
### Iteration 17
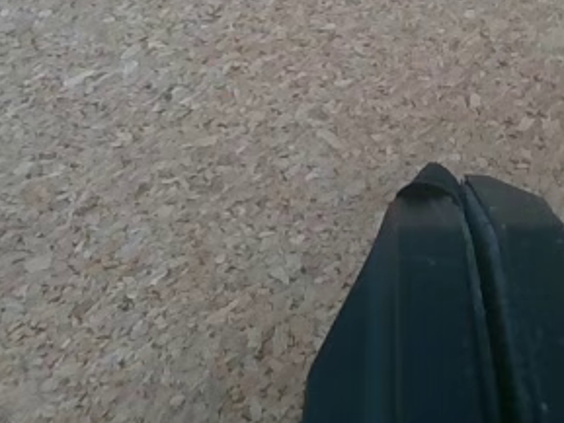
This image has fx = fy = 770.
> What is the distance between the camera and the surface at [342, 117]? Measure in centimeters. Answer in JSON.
{"result_cm": 12.5}
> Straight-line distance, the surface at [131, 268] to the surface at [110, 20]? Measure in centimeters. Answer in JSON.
{"result_cm": 5.8}
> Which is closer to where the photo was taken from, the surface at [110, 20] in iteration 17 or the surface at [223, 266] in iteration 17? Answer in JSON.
{"result": "surface at [223, 266] in iteration 17"}

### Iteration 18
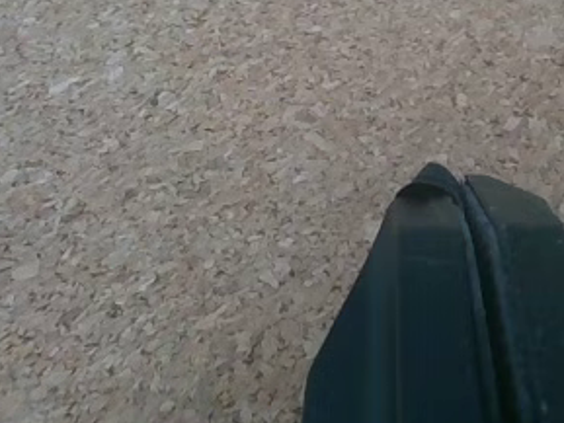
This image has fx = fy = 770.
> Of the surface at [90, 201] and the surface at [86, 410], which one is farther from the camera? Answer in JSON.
{"result": "surface at [90, 201]"}
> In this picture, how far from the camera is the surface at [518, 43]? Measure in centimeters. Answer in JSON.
{"result_cm": 13.3}
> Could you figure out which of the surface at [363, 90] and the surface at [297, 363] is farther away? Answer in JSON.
{"result": "surface at [363, 90]"}
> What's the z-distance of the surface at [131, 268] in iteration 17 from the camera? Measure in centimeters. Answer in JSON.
{"result_cm": 11.0}
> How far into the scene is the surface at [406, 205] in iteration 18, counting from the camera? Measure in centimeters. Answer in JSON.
{"result_cm": 9.0}
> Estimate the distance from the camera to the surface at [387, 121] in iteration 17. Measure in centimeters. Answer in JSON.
{"result_cm": 12.3}
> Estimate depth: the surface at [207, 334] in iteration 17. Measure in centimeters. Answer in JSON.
{"result_cm": 10.3}
